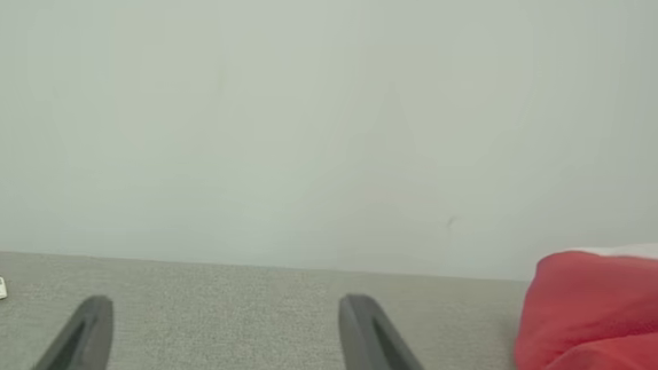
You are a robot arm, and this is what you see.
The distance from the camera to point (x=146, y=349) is 31.3 cm.
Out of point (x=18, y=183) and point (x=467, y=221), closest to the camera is point (x=18, y=183).
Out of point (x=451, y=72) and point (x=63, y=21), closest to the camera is point (x=63, y=21).
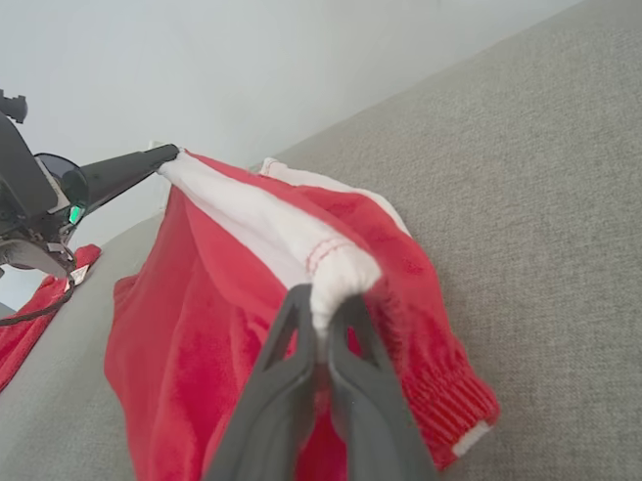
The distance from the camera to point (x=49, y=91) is 72.0 cm.
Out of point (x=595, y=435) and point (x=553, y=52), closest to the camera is point (x=595, y=435).
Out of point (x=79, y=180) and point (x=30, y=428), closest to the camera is point (x=79, y=180).
